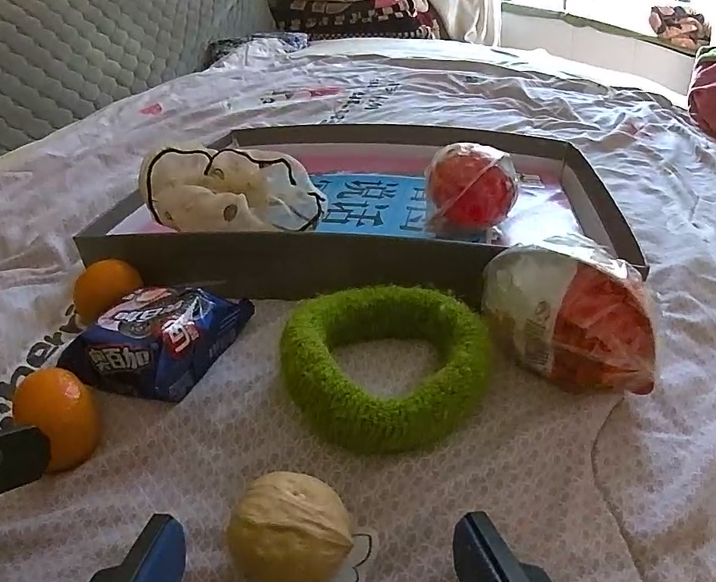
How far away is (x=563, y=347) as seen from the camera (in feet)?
0.486

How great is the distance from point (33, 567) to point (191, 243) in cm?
16.3

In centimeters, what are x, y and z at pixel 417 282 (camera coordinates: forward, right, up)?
(21.2, 2.6, 0.4)

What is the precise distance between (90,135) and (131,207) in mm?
398

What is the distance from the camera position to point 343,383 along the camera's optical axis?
0.145m

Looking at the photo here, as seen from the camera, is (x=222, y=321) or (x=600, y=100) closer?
(x=222, y=321)

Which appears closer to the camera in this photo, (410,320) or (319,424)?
(319,424)

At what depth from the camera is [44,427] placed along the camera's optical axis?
138 mm

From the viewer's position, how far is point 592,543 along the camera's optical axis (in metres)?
0.114

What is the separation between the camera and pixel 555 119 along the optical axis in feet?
1.860

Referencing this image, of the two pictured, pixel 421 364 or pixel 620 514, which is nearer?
pixel 620 514

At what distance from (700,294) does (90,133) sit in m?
0.723

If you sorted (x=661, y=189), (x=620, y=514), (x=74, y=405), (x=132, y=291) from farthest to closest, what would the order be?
(x=661, y=189), (x=132, y=291), (x=74, y=405), (x=620, y=514)

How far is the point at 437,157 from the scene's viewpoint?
0.268m

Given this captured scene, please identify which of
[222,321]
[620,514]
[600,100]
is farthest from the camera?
[600,100]

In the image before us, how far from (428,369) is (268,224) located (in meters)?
0.126

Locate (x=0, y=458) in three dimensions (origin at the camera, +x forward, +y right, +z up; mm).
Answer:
(103, -103, -42)

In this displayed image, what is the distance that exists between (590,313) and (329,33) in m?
1.965

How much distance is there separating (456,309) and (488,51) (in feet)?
4.807

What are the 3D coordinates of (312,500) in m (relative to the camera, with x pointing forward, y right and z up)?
(0.115, -0.011, -0.054)

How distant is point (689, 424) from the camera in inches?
5.98

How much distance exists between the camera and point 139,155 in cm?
45.6

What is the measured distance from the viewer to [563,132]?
1.715 feet
